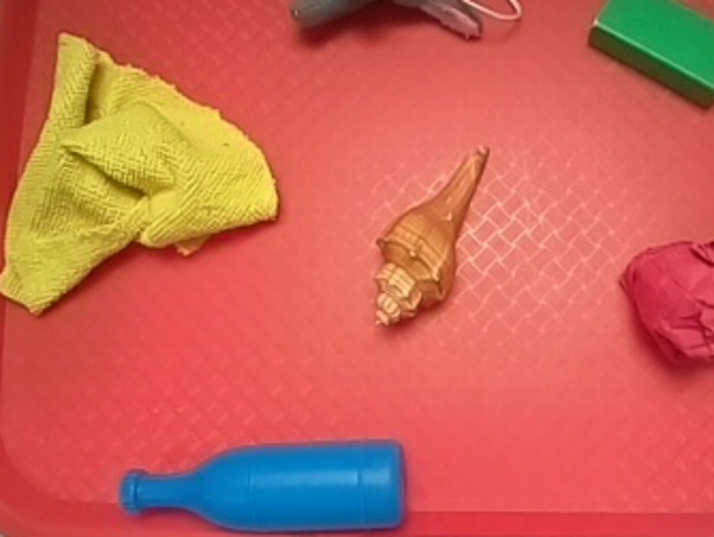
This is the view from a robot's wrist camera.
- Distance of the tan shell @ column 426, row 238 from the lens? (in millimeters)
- 295 mm.
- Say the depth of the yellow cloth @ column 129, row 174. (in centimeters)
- 31.8 cm.
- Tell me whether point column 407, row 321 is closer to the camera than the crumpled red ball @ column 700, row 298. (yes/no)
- No.
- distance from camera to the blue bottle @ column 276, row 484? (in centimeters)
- 27.2 cm.
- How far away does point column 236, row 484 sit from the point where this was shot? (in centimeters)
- 27.6 cm.
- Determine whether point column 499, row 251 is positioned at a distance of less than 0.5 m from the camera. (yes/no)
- Yes.
